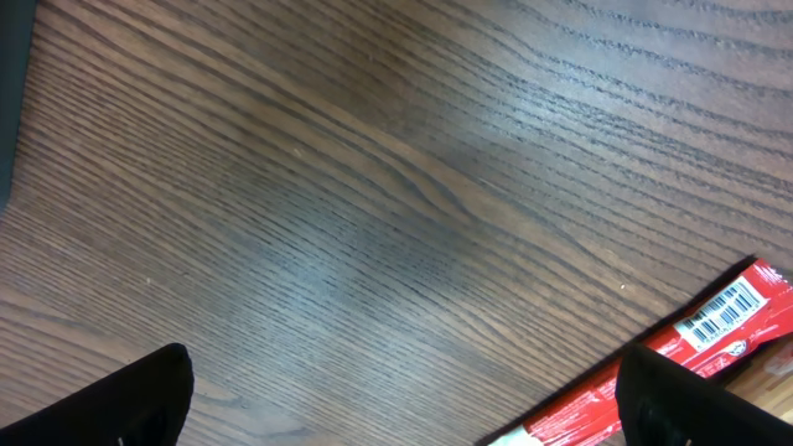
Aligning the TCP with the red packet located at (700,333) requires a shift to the right.
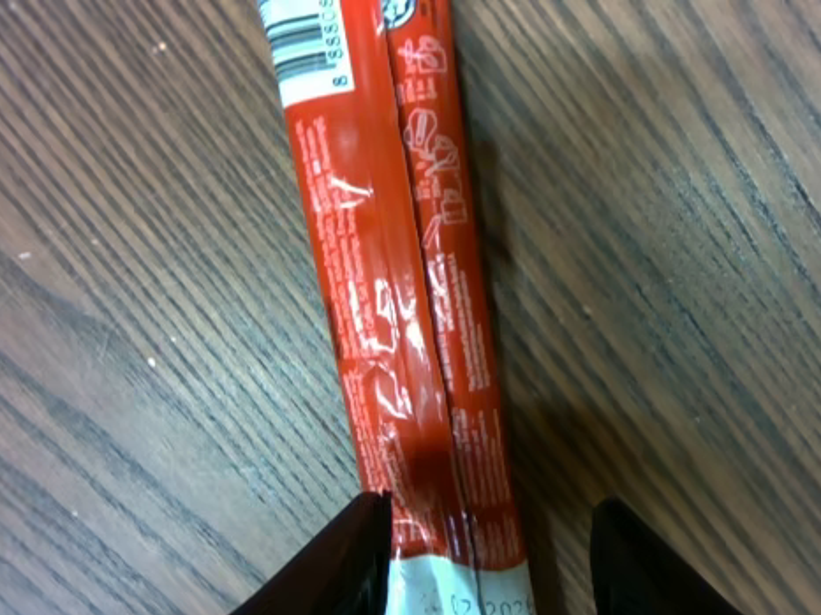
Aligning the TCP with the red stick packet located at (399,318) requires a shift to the left.
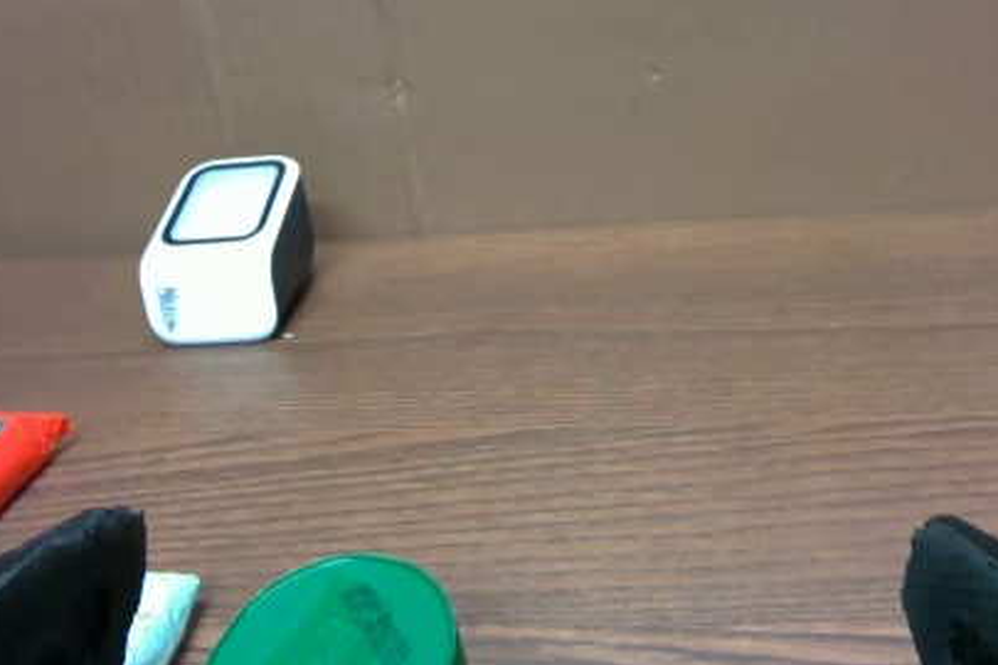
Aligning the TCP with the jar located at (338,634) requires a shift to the left.
